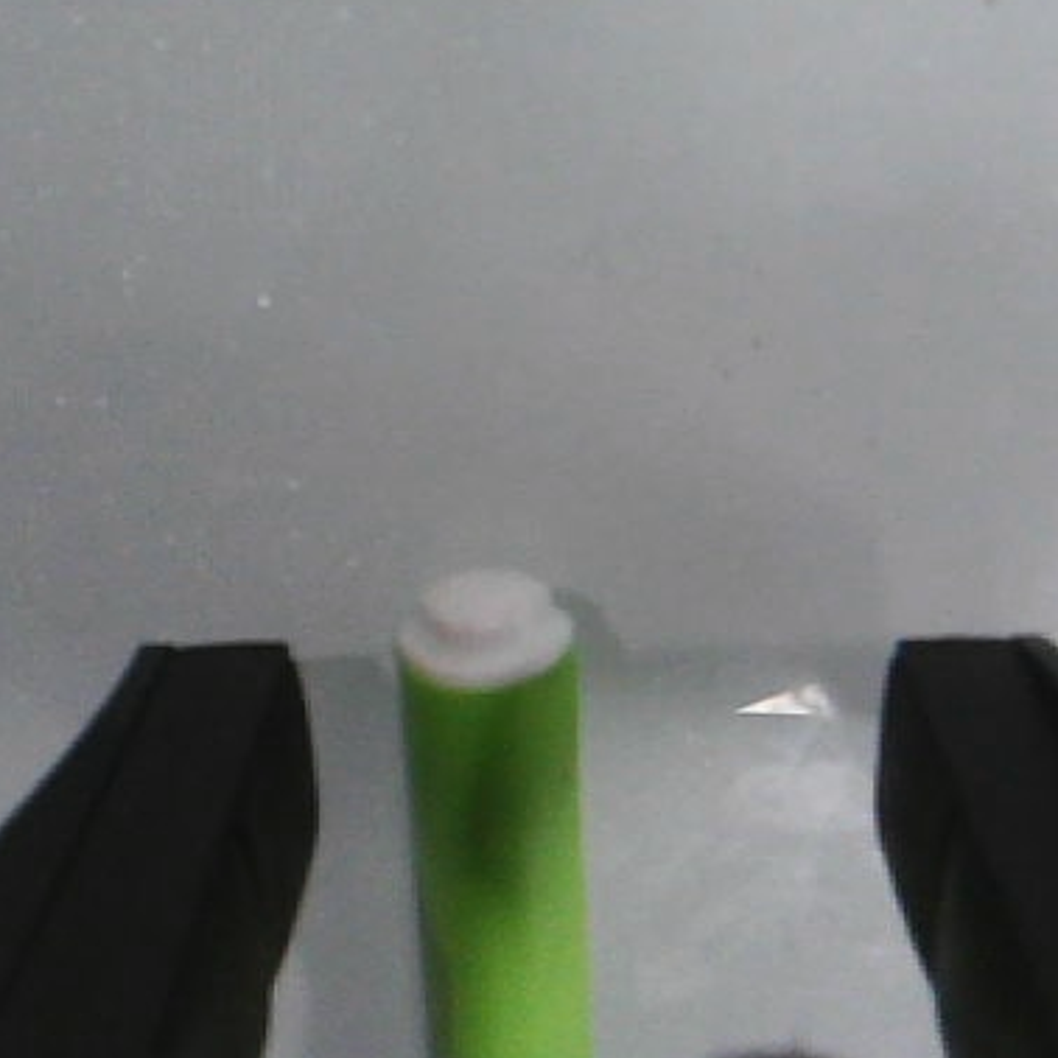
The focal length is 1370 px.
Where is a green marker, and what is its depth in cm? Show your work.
Position in the image: (488, 653)
Edge pixels: (415, 830), (580, 823)
Span in pixels = √((580 − 415)² + (830 − 823)²) = 165 px
Real span ≈ 1.5 cm
Distance from the camera = focal length × real span ÷ span in pixels = 1370 × 1.5 ÷ 165 = 12.5 cm
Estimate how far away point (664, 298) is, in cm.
12.3
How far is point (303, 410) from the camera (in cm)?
12.6
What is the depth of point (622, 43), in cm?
11.8
